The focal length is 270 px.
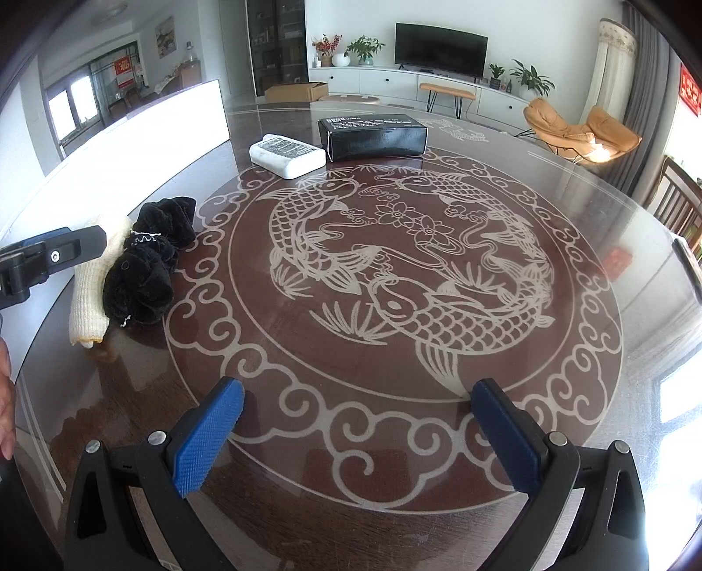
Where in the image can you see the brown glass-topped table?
(570, 352)

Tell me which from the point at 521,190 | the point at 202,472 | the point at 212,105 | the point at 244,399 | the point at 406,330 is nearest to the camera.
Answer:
the point at 202,472

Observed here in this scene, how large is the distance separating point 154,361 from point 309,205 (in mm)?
154

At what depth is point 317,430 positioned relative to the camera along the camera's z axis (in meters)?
0.104

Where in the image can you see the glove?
(98,281)

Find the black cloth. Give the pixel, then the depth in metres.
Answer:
(149, 259), 0.121 metres

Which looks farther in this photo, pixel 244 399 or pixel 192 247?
pixel 192 247

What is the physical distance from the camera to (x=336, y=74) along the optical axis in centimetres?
209.9

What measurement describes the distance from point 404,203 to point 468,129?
289 mm

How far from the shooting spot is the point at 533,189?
0.764 feet

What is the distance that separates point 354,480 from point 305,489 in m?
0.021

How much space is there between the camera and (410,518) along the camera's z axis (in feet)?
0.266

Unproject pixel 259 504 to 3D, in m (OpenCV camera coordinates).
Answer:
(-0.040, 0.084, 0.083)

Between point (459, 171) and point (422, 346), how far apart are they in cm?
20.4

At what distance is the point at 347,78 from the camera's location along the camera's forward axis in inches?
82.76

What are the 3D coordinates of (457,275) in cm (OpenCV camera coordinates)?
(6.1, -1.6, 15.5)

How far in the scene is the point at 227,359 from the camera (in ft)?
0.403

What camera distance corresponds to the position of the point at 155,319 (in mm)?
128

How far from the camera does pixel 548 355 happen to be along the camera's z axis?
122 mm

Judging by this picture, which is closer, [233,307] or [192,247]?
[233,307]
